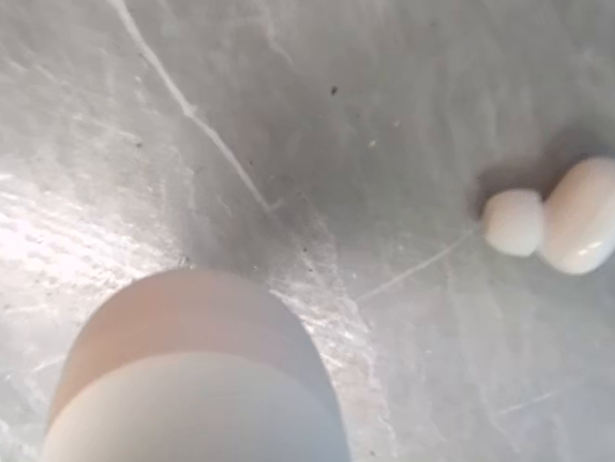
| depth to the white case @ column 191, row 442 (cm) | 7 |
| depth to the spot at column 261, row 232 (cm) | 14 |
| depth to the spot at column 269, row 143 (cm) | 13 |
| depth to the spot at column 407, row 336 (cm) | 15 |
